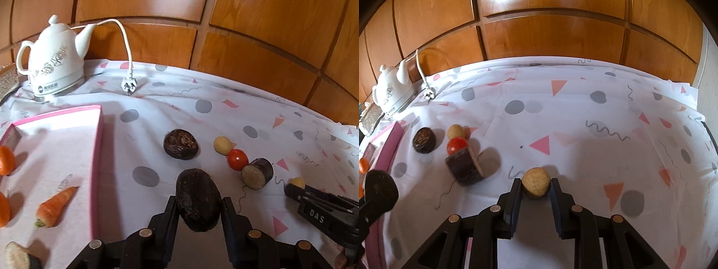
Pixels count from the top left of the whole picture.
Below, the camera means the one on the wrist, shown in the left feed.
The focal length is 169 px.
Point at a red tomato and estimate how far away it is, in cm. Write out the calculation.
Pixel: (238, 159)
Endpoints: (229, 166), (244, 152)
Apparent size = sqrt((244 - 229)^2 + (166 - 152)^2) = 21 px
Physical size ≈ 2.8 cm
Distance = focal length * physical size / apparent size = 169 * 2.8 / 21 = 22.5 cm
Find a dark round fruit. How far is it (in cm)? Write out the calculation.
Pixel: (181, 144)
Endpoints: (163, 139), (199, 148)
Apparent size = sqrt((199 - 163)^2 + (148 - 139)^2) = 37 px
Physical size ≈ 4.6 cm
Distance = focal length * physical size / apparent size = 169 * 4.6 / 37 = 21.0 cm
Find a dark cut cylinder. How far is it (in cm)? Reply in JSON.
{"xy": [256, 177], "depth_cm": 19.3}
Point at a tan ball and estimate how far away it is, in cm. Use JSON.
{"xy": [223, 145], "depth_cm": 23.0}
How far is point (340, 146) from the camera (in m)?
0.37
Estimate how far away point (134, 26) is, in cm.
30.9
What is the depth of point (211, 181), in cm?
11.4
